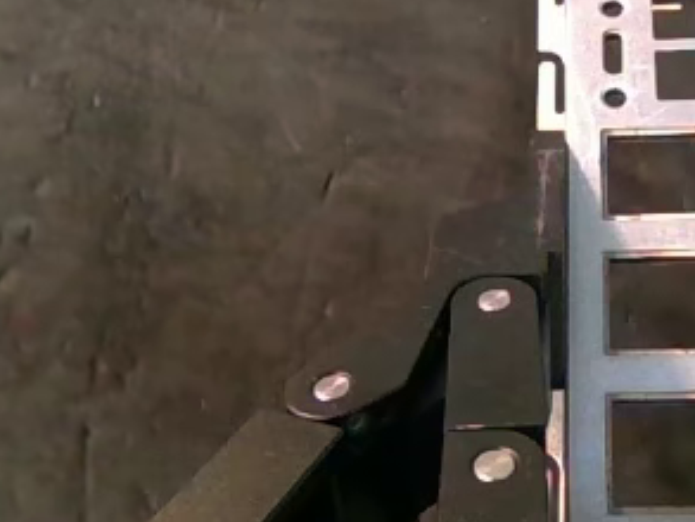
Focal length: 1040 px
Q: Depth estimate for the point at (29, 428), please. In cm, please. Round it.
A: 17 cm
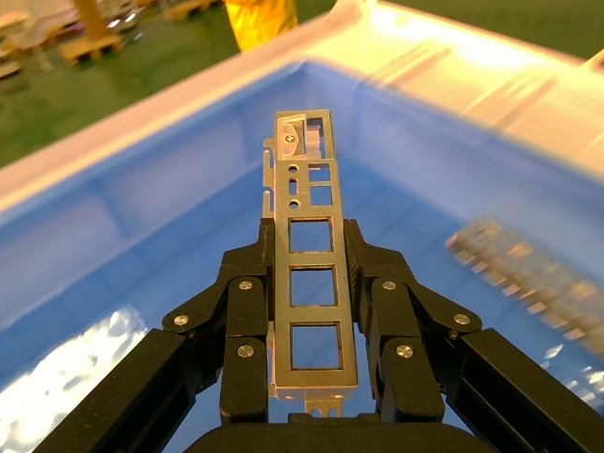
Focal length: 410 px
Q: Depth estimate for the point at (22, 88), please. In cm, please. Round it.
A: 236 cm
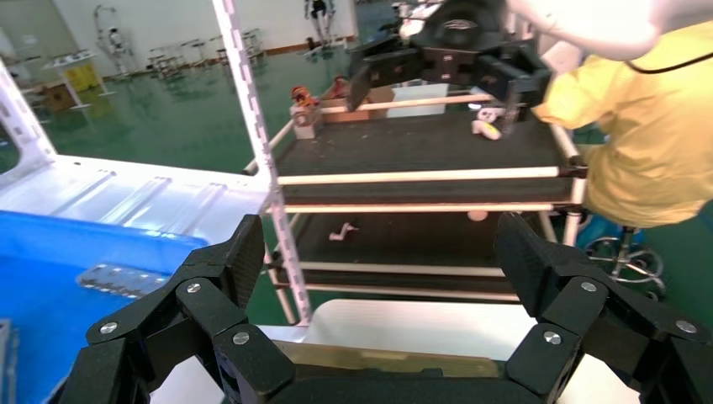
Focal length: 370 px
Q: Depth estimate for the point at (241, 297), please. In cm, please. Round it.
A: 13 cm
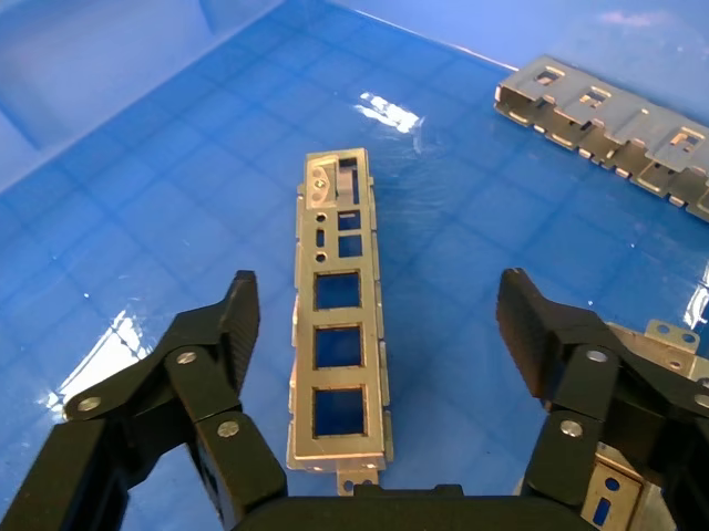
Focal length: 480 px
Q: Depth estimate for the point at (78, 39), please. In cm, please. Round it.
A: 23 cm
